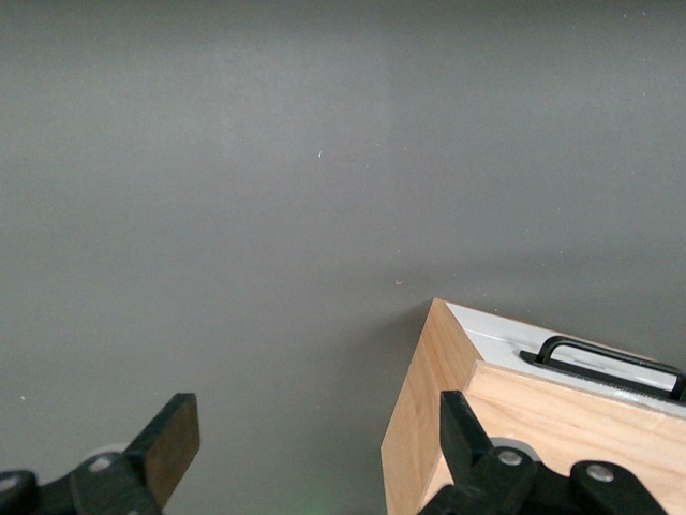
| the black handle horizontal offset from tool tip (mm; positive means left) | -218 |
| the black handle along-axis offset from fingertips (mm) | 267 |
